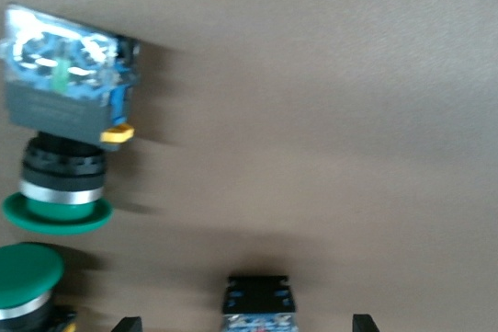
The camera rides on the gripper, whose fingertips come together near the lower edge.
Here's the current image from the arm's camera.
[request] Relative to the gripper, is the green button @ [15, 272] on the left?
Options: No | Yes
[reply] Yes
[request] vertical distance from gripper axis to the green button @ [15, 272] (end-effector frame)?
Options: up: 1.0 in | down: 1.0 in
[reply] up: 1.0 in
